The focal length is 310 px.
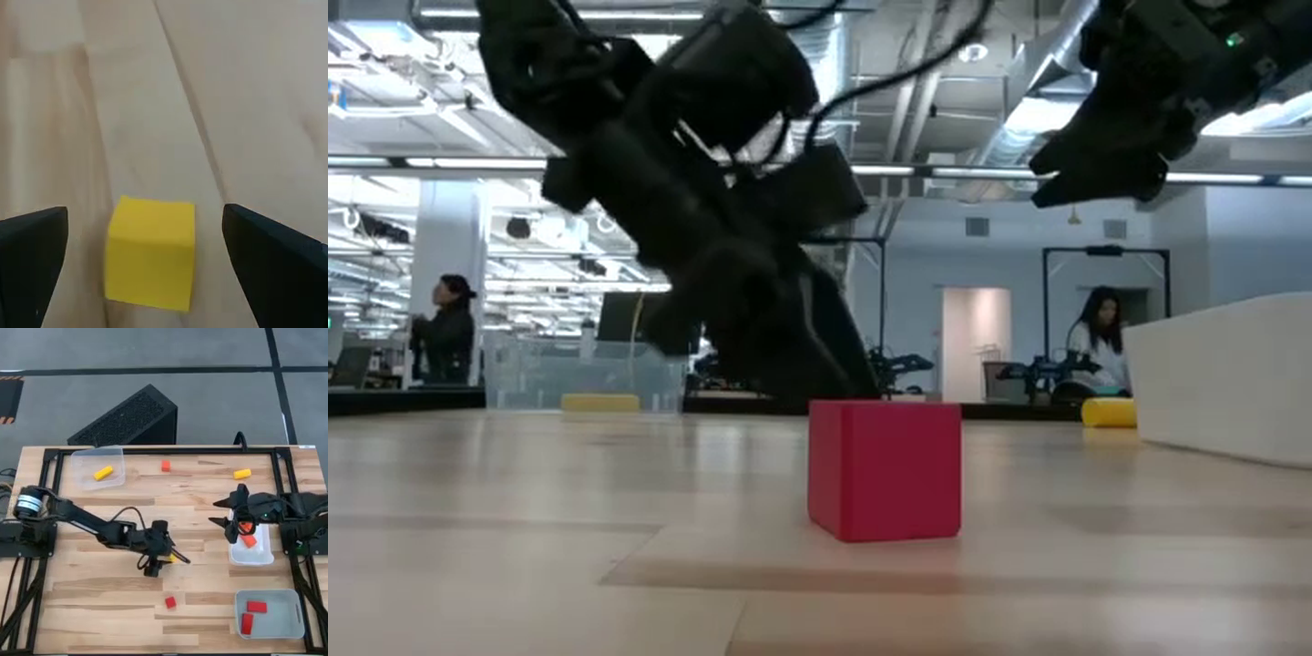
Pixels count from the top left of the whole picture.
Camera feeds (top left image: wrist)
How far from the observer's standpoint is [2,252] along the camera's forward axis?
0.200 feet

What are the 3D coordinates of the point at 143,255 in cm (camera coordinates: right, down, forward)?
(-0.7, 3.1, 10.6)

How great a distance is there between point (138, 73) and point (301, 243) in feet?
0.380

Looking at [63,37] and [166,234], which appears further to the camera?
[63,37]

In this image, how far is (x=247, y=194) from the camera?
0.441 feet

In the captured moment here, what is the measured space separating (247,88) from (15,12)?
15.0 centimetres

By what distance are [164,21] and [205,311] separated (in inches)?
5.83

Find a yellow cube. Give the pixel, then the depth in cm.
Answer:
(151,251), 10.6 cm

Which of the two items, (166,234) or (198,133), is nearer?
(166,234)

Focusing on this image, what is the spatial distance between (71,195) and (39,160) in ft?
0.080

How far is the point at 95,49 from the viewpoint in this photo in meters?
0.170

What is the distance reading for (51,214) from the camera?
0.298 ft

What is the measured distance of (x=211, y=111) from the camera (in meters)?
0.152

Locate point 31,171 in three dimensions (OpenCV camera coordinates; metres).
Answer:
(-0.062, 0.003, 0.139)

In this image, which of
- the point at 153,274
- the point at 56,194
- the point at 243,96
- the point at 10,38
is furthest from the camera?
the point at 10,38

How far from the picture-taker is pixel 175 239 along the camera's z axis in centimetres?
10.7

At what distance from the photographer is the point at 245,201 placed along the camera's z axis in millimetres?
133

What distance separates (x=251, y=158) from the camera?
141 millimetres
